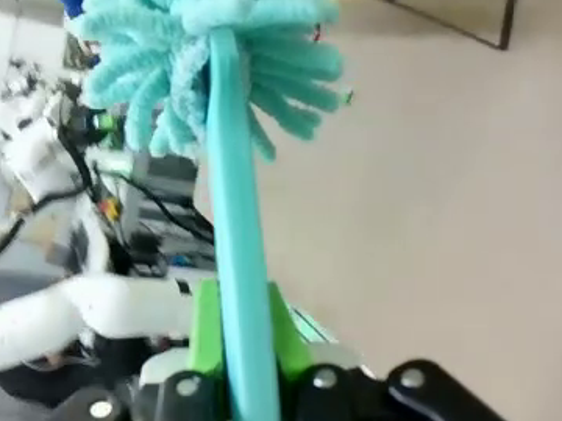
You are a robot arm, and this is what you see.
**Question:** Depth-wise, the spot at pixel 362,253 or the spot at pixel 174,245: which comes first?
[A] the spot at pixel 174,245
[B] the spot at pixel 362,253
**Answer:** [B] the spot at pixel 362,253

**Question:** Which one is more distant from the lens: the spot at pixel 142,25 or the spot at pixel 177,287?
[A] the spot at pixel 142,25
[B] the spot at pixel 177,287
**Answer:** [B] the spot at pixel 177,287

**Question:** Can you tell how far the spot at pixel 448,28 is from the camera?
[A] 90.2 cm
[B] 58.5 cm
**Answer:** [B] 58.5 cm

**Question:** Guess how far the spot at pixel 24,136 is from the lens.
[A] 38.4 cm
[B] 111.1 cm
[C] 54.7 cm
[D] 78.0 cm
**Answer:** [B] 111.1 cm

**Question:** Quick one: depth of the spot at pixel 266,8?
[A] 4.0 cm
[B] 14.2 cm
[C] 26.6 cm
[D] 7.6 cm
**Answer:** [B] 14.2 cm

